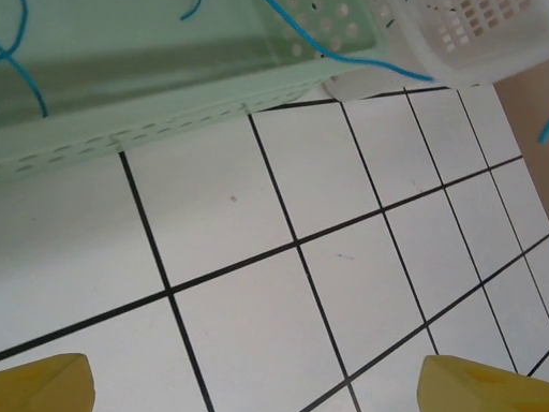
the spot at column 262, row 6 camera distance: 33.2 cm
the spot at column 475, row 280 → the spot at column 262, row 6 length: 31.0 cm
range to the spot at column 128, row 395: 20.5 cm
